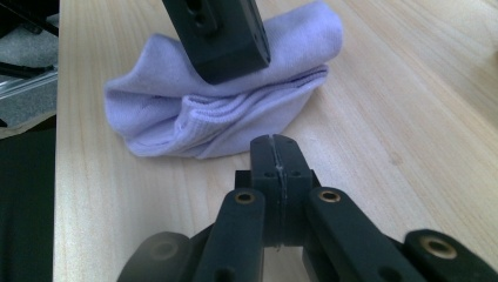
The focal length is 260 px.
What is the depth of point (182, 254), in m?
0.053
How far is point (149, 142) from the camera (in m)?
0.115
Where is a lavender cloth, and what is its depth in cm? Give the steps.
Location: (176, 115)
Edges: (105, 112), (326, 67)
Size in pixels = sqrt((326 - 105)^2 + (112 - 67)^2) = 226 px
Real size: about 9.7 cm
Depth = focal length * real size / size in pixels = 260 * 9.7 / 226 = 11.2 cm
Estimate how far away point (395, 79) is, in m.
0.133
